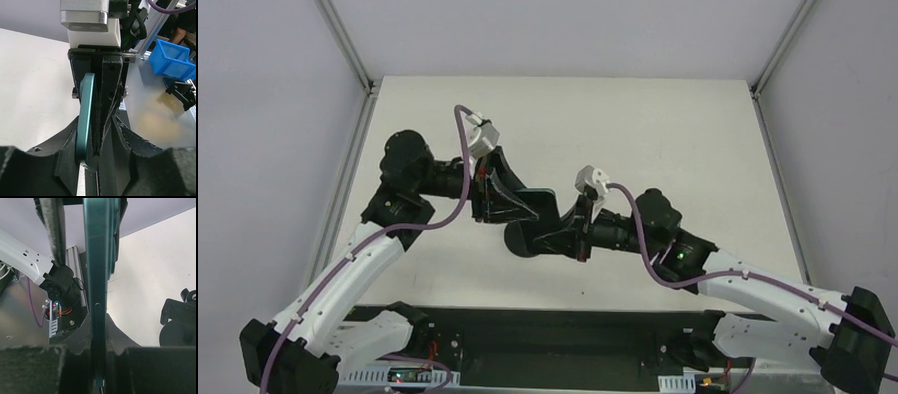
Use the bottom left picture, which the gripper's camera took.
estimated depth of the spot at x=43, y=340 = 47.1 cm
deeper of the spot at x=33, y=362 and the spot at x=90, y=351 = The spot at x=90, y=351
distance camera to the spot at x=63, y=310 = 50.0 cm
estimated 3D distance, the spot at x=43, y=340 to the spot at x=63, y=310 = 10.4 cm
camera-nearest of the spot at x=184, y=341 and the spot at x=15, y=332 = The spot at x=184, y=341
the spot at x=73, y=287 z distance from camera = 49.5 cm
